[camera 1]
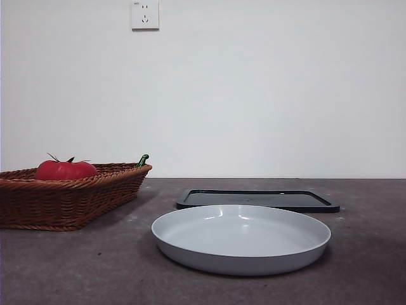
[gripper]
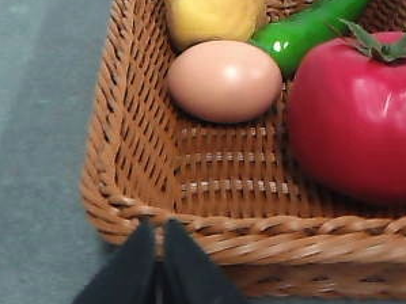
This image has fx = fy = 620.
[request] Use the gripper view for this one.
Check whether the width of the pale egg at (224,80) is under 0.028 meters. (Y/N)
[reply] N
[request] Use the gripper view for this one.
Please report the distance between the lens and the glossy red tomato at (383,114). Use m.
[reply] 0.237
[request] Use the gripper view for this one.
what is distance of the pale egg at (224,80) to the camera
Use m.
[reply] 0.307
